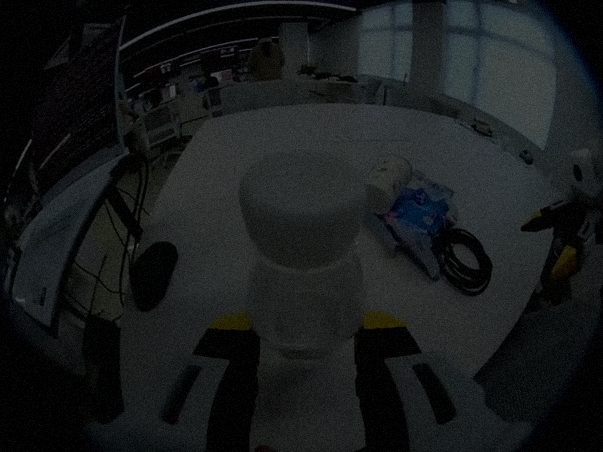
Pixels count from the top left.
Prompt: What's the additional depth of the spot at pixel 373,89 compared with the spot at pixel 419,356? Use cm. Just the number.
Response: 208.3

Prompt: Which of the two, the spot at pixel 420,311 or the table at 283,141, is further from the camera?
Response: table at 283,141

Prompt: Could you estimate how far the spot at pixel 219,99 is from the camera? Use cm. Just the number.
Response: 198.1

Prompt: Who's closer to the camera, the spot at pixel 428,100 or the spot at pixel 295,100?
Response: spot at pixel 295,100

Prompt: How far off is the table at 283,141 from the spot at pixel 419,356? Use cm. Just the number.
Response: 54.2

